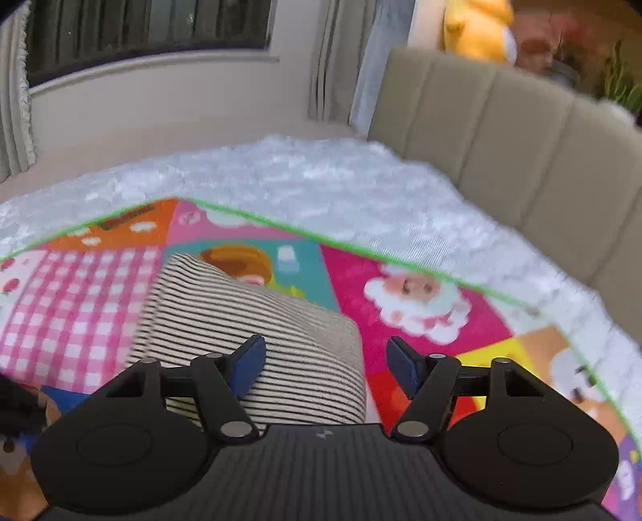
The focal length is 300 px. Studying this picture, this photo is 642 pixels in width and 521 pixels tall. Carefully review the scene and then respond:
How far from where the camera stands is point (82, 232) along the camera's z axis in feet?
1.012

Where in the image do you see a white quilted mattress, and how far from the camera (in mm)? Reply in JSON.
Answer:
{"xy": [305, 180], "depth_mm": 509}

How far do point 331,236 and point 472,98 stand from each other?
463 mm

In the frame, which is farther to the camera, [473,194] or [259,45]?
[259,45]

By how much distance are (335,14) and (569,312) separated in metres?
1.498

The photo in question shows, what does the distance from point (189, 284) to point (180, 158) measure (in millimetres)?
493

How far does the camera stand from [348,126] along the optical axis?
1419 mm

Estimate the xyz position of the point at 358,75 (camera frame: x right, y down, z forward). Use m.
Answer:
(0.171, -0.970, 1.247)

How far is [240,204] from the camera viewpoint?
1.371ft

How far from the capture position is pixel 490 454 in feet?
0.144

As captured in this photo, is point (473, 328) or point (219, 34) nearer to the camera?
point (473, 328)

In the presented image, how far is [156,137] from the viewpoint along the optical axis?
1.103m

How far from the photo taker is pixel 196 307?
0.145 metres

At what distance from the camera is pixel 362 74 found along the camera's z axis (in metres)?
1.219

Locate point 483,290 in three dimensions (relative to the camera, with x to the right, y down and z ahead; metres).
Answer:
(0.197, 0.022, 0.333)

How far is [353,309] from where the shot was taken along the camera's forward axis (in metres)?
0.281

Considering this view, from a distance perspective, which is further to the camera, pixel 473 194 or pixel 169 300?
pixel 473 194

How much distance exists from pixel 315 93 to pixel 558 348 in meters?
1.501
